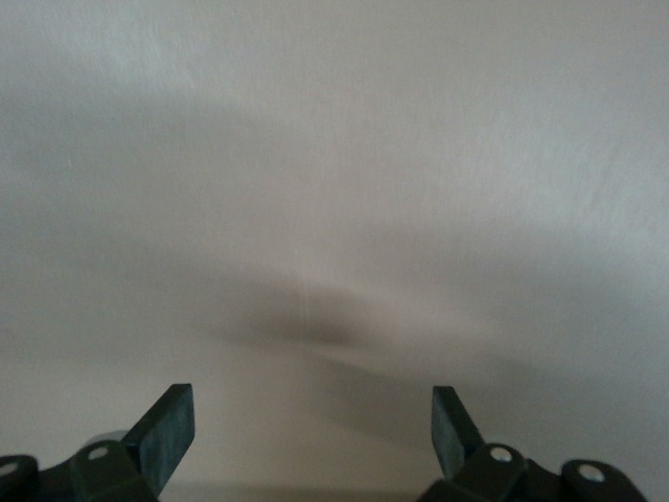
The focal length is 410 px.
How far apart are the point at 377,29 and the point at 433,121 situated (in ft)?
0.154

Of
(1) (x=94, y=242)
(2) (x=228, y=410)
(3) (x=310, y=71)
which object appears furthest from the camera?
(2) (x=228, y=410)

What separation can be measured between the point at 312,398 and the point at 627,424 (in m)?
0.172

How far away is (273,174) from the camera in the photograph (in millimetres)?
193

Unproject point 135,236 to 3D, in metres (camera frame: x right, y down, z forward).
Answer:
(-0.101, -0.009, 0.201)

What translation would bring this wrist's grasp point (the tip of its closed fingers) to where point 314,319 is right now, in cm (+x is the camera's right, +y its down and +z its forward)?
(-0.2, -2.9, 4.5)

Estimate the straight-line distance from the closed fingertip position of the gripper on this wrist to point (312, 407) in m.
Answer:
0.061

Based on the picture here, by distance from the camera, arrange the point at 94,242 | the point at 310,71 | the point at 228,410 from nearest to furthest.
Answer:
the point at 310,71 < the point at 94,242 < the point at 228,410

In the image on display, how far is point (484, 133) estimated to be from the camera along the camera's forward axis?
18.7cm

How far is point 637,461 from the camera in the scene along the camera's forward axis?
224 mm

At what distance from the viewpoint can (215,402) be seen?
0.728 feet

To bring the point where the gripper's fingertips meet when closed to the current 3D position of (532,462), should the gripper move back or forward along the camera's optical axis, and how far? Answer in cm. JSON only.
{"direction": "back", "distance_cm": 5.7}

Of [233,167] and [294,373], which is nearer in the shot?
[233,167]

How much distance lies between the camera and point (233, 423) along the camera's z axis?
225 millimetres

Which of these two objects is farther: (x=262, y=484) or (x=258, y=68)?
(x=262, y=484)

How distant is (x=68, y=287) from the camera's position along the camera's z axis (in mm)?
208

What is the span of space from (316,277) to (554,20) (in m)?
0.158

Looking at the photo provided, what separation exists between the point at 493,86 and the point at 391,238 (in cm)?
8.3

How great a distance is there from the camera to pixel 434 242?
0.199m

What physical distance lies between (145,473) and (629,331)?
22.5 cm

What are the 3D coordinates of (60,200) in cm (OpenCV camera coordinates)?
(-13.7, -2.7, 19.8)

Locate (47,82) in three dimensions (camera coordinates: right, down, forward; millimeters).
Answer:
(-134, -80, 186)

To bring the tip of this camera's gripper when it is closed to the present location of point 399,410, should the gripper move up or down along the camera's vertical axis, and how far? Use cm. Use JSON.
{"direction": "down", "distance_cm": 2.2}

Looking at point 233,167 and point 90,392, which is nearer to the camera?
point 233,167

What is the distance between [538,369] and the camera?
0.213 metres

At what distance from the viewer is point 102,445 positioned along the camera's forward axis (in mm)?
106
